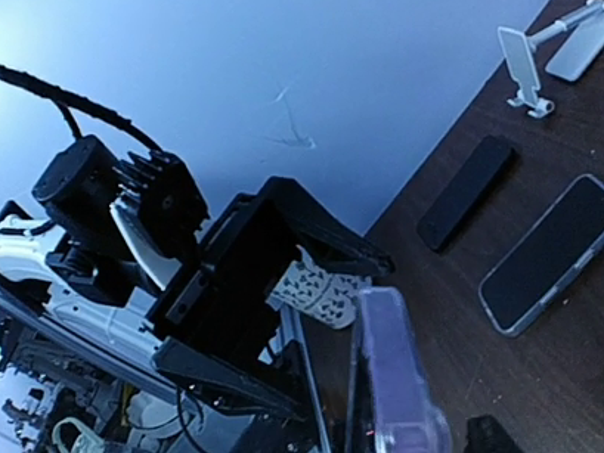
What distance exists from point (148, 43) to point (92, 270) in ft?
1.293

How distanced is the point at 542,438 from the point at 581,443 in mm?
33

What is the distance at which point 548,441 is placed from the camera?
0.306 meters

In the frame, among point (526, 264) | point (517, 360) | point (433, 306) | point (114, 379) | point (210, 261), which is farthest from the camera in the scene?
point (114, 379)

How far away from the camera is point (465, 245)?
1.676 feet

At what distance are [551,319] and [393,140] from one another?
42.1 centimetres

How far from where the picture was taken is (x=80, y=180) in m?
0.282

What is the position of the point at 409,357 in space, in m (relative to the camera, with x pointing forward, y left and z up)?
(0.118, -0.026, -0.032)

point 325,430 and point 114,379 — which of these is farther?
point 114,379

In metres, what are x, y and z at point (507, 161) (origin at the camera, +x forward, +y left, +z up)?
(0.508, -0.221, 0.068)

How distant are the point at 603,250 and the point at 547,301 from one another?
0.062m

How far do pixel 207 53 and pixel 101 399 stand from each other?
115.4 cm

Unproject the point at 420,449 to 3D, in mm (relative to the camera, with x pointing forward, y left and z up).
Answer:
(97, -24, -48)

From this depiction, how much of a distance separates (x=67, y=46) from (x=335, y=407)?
586 millimetres

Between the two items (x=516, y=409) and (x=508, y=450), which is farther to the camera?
(x=516, y=409)

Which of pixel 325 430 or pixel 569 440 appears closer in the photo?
pixel 569 440

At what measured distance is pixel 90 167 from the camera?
0.285 meters

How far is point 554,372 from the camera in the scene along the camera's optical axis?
33.5 cm

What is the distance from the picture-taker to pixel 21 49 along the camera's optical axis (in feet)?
2.013

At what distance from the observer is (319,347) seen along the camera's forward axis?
659mm

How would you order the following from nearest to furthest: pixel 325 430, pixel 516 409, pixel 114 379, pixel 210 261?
pixel 210 261, pixel 516 409, pixel 325 430, pixel 114 379

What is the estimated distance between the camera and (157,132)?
0.685 metres

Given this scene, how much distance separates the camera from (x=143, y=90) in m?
0.661
